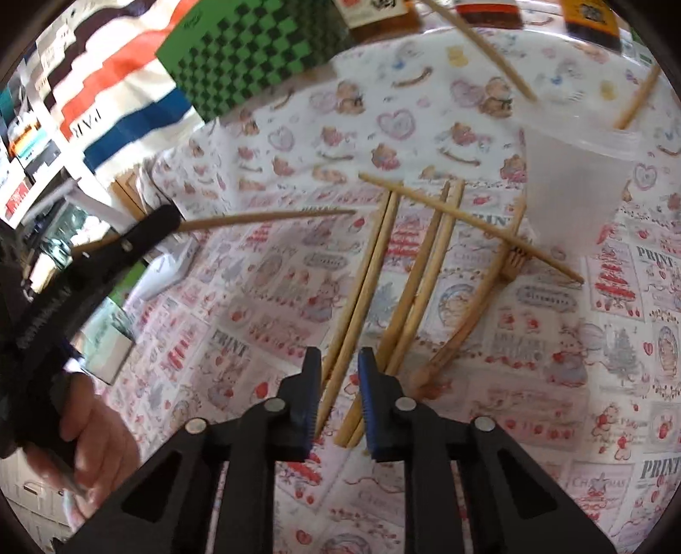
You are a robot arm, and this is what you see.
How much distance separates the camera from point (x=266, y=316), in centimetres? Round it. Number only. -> 21
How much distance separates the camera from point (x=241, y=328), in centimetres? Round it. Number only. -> 21
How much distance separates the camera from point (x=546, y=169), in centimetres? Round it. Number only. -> 11
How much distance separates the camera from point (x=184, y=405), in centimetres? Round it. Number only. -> 18
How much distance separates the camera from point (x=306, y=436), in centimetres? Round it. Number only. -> 7
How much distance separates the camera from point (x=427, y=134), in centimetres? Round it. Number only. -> 20
